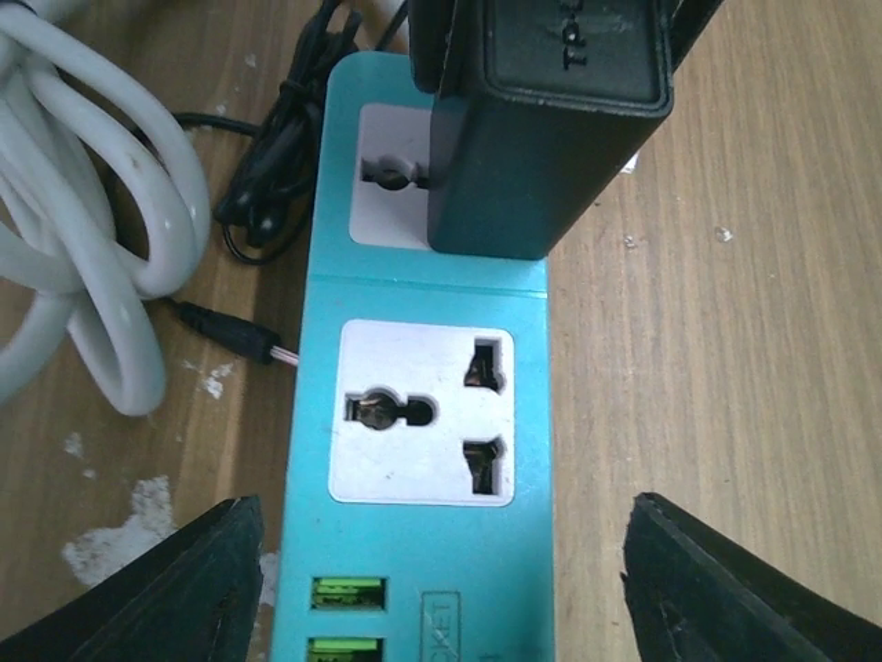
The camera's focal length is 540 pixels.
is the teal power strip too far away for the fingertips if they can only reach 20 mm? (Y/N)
N
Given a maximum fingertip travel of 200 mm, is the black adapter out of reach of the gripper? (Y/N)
N
